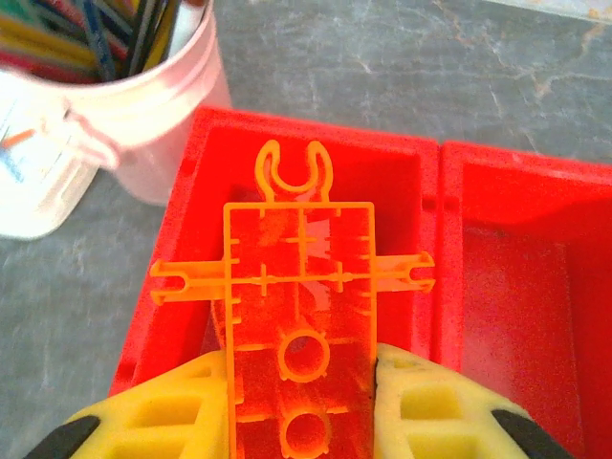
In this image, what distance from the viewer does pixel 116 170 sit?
0.704ft

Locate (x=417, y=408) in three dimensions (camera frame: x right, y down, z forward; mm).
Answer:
(20, 30, 63)

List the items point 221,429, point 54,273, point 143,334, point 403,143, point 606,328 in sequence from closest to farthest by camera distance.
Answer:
point 221,429 → point 143,334 → point 403,143 → point 606,328 → point 54,273

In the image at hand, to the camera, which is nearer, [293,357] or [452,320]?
[293,357]

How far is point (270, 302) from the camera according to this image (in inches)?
3.21

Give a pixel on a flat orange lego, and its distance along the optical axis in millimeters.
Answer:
(301, 287), 83 millimeters

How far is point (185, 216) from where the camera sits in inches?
6.54

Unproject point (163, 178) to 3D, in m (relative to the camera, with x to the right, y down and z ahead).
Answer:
(-0.080, -0.030, 0.217)

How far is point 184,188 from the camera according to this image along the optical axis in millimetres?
169

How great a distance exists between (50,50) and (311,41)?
19.7 centimetres

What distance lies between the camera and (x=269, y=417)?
7.7cm

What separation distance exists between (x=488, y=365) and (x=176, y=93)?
0.222 metres

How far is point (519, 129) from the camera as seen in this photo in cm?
27.7

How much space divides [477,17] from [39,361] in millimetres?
408

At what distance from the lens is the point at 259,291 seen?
0.264 ft

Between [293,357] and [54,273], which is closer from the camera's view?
[293,357]

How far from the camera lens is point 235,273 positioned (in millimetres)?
80

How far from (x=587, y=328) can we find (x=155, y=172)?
0.262 metres
